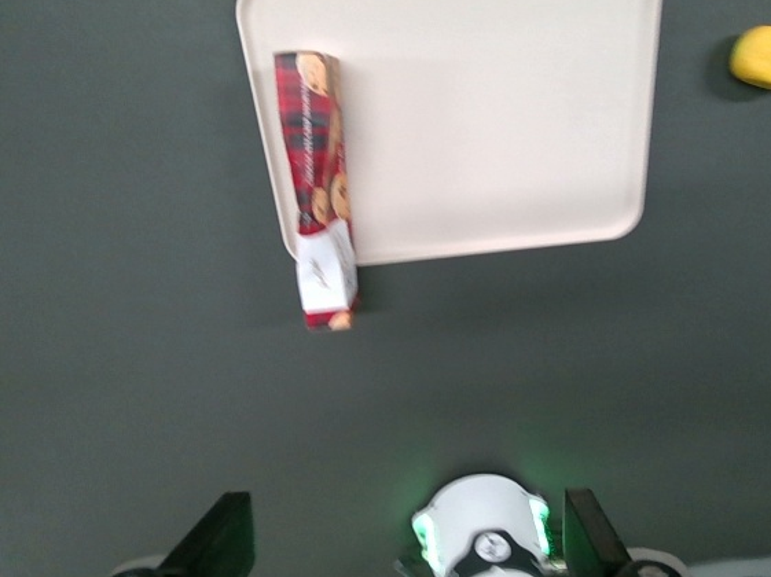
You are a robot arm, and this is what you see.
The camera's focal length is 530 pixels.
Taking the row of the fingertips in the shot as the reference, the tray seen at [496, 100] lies above it.
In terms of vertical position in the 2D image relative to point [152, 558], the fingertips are further up.
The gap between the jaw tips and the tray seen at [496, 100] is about 42cm.
